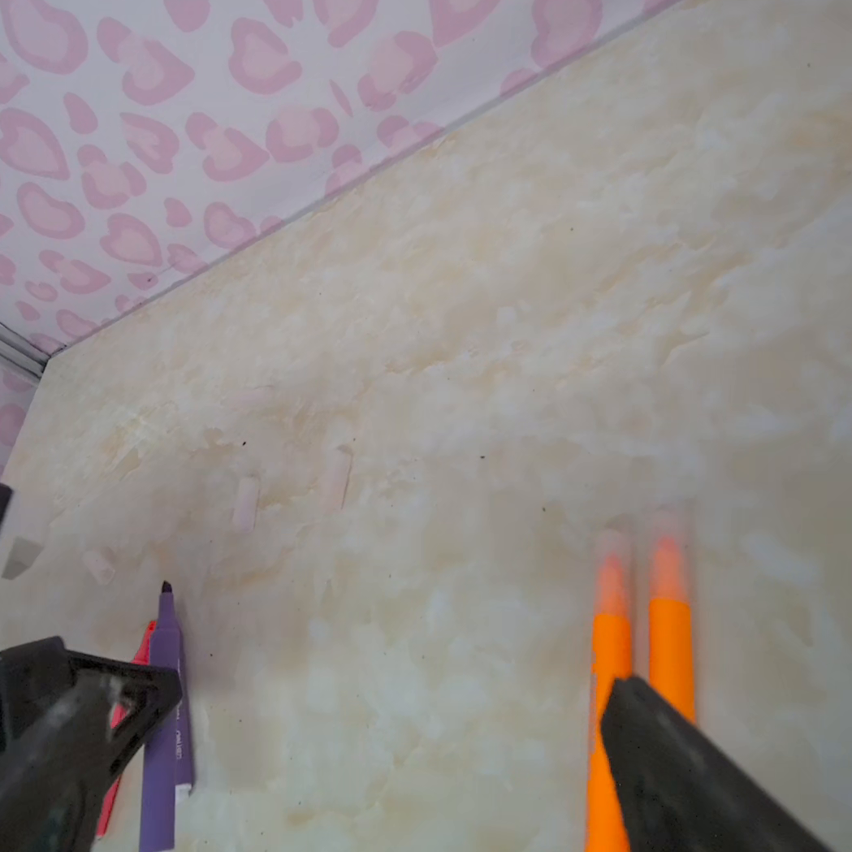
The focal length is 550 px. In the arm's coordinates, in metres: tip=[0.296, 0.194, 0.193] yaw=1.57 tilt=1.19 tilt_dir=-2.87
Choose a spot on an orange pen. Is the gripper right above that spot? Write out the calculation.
Orange pen: pixel (611, 618)
Going straight down, the gripper lands at: (609, 777)
Gap right in the image ≈ 0.018 m
Gap up in the image ≈ 0.053 m
Image right, in the arm's axes = (cos(yaw), sin(yaw)) = (cos(1.57), sin(1.57)) = (0.001, 1.000)
Image up, in the arm's axes = (-sin(yaw), cos(yaw)) = (-1.000, 0.001)
Move = gap right × image right + gap up × image up = 0.018 × (0.001, 1.000) + 0.053 × (-1.000, 0.001) = (-0.053, 0.018) m
New position = tip + move = (0.296, 0.194) + (-0.053, 0.018) = (0.243, 0.212) m
Length of the move = √((-0.053)² + 0.018²) = 0.056 m
Lined up (within 0.02 m)? 0.056 ≥ 0.02, so no
